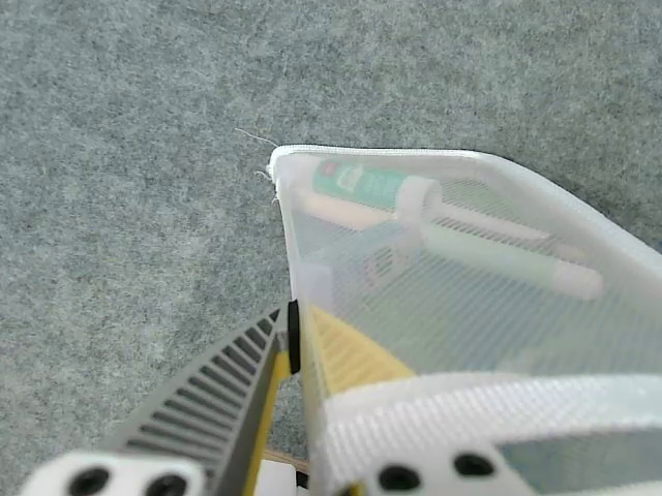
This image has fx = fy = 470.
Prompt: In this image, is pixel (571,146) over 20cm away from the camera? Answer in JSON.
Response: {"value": true}

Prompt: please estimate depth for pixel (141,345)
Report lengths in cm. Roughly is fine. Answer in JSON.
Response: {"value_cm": 25}

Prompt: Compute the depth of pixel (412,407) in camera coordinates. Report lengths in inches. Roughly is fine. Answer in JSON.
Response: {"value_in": 3}

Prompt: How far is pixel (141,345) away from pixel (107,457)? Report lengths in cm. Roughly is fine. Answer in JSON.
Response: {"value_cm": 19}

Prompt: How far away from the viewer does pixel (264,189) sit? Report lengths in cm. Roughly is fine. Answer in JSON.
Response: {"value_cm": 25}

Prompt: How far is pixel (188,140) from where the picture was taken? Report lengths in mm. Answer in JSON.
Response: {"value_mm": 246}

